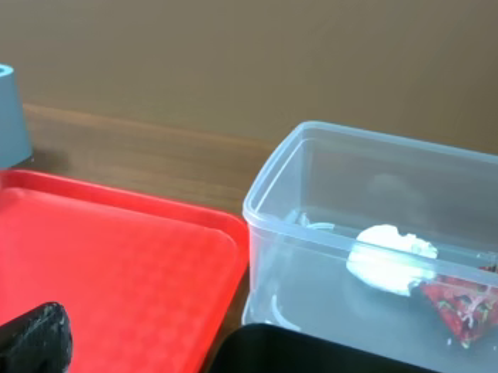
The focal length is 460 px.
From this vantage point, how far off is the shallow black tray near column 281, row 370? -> 28.9 centimeters
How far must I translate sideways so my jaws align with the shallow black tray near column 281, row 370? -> left 0.7 centimeters
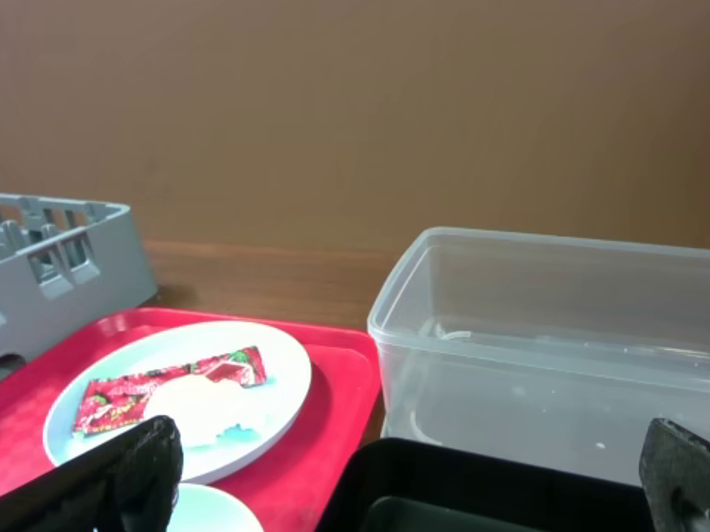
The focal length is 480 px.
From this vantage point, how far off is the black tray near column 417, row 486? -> 29.0 centimeters
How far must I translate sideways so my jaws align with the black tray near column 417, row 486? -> right 0.3 centimeters
